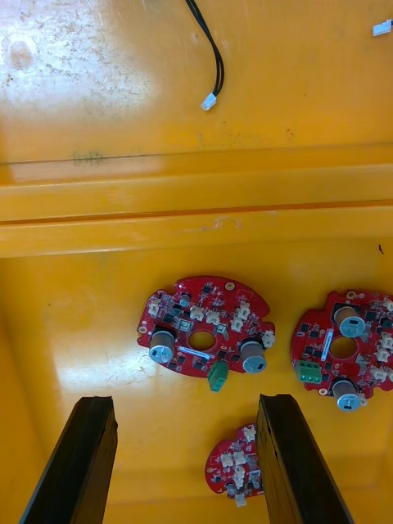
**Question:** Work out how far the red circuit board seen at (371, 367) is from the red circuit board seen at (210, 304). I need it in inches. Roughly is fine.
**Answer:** 5 inches

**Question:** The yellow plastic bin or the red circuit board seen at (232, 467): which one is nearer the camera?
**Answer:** The yellow plastic bin

